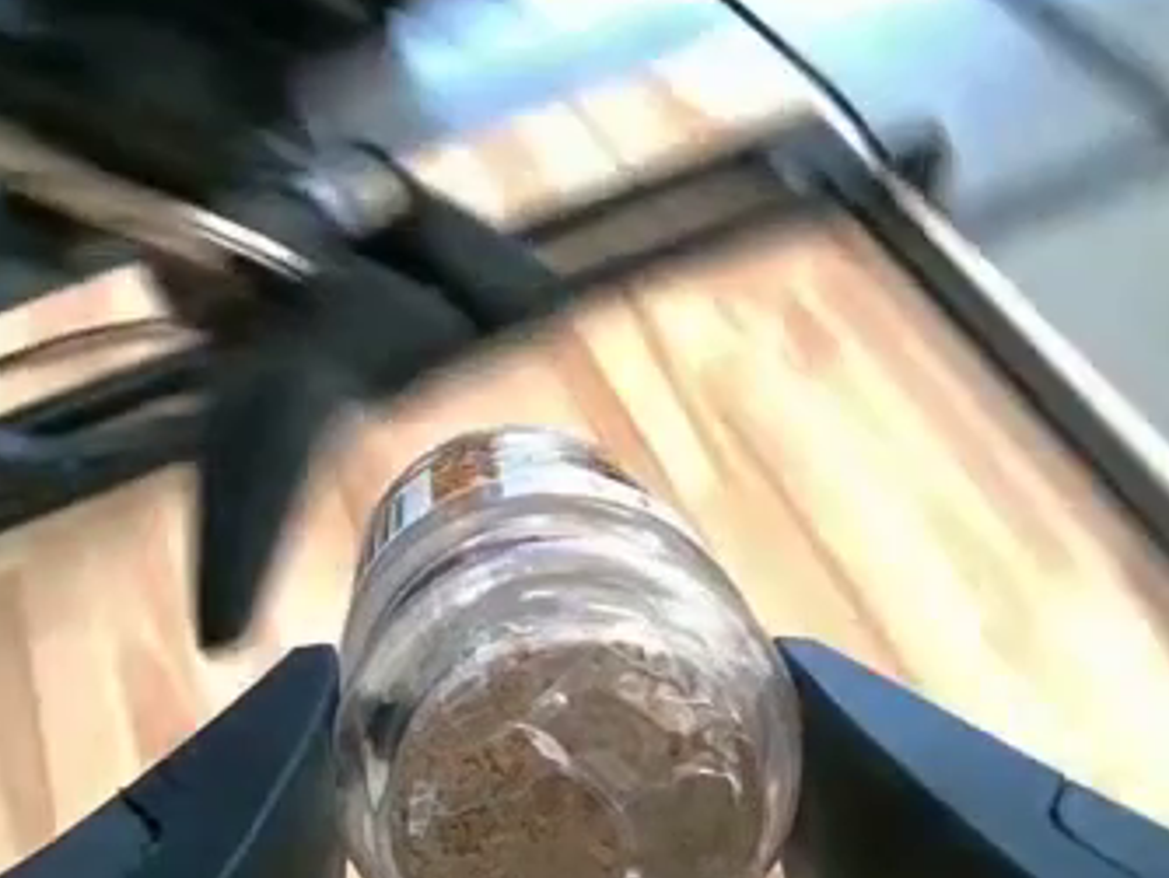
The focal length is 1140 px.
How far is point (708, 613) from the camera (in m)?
0.093
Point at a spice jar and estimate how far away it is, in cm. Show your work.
Location: (565, 711)
Edges: (343, 682), (795, 731)
Span in pixels = √((795 − 343)² + (731 − 682)²) = 455 px
Physical span ≈ 3.7 cm
Distance = focal length × physical span ÷ span in pixels = 1140 × 3.7 ÷ 455 = 9.3 cm
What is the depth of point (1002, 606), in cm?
53.7
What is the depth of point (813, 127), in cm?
72.9
